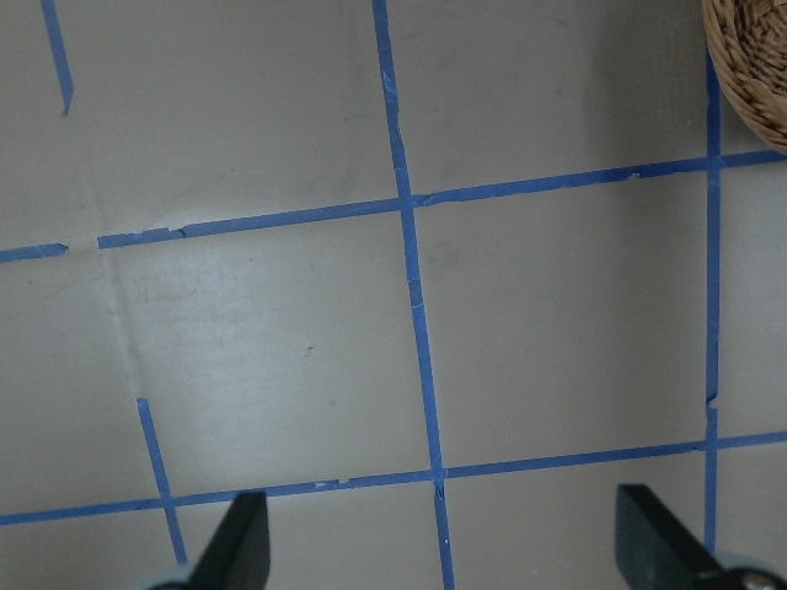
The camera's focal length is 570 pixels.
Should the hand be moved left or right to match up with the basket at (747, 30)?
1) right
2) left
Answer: 1) right
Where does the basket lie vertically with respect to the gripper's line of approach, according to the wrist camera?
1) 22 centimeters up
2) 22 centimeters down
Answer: 1) 22 centimeters up
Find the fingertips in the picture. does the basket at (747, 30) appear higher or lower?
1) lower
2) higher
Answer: 2) higher
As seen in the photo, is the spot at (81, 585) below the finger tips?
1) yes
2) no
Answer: 1) yes
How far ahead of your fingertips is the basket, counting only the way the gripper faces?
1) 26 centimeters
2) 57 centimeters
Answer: 1) 26 centimeters
